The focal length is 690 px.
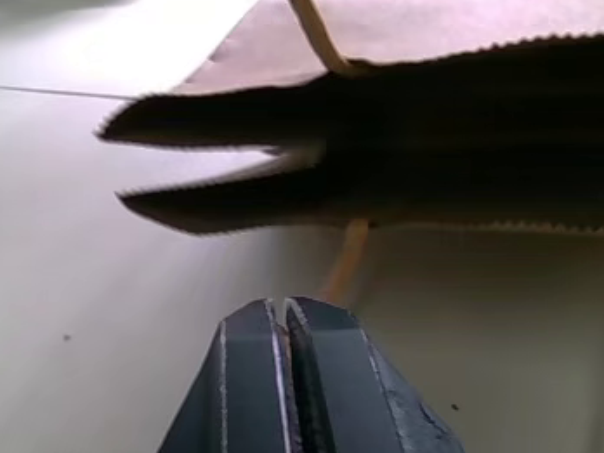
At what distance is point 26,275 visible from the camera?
24.2cm

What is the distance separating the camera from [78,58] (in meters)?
0.416

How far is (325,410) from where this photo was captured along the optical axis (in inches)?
2.66

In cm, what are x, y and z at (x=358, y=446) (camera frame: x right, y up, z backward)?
(0.5, -2.1, -6.4)

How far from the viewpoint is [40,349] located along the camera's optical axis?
20.8 cm

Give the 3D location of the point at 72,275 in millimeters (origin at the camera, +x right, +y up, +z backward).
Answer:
(-83, -17, -238)

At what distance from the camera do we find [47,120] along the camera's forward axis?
1.157ft

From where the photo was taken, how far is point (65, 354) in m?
0.204

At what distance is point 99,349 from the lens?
20.4cm

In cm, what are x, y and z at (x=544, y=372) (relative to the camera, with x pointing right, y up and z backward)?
(5.7, -3.5, -17.0)

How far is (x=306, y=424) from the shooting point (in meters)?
0.068

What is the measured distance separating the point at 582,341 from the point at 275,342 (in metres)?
0.123

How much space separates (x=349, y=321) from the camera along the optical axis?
83mm

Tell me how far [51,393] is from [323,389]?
0.149 metres
